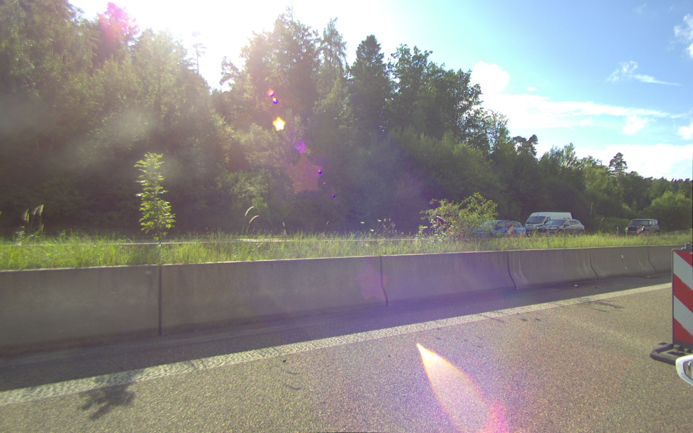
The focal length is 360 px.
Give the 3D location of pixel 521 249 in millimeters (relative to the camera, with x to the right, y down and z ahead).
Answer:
(4092, 690, 8446)

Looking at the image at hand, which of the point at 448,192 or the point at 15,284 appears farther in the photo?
the point at 448,192

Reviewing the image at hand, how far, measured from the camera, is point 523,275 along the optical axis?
326 inches

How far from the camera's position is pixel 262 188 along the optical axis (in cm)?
2914

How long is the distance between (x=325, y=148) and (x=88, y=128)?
59.6 feet

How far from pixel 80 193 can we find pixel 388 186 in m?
22.4

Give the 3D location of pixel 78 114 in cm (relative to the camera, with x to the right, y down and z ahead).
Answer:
(-1606, -598, 2108)

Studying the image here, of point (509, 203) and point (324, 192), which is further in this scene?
point (509, 203)

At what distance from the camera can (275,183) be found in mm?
28785

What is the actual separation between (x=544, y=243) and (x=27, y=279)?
10.4 meters

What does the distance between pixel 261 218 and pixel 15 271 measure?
23717 millimetres

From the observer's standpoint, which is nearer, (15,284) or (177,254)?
(15,284)

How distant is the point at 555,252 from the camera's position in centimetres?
915

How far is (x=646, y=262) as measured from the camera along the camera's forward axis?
37.7ft

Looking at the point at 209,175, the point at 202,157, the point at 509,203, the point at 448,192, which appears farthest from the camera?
the point at 509,203

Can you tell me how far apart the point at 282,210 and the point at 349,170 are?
25.3ft

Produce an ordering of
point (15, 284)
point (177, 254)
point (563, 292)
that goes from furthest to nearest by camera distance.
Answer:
point (563, 292)
point (177, 254)
point (15, 284)

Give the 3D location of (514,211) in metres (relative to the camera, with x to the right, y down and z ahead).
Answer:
(19.50, -0.80, 41.81)

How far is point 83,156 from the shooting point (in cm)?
2430

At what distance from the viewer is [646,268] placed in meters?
11.3

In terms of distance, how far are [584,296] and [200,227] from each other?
23282mm

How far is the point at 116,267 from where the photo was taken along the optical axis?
14.6 ft

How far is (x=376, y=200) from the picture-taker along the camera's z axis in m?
33.1
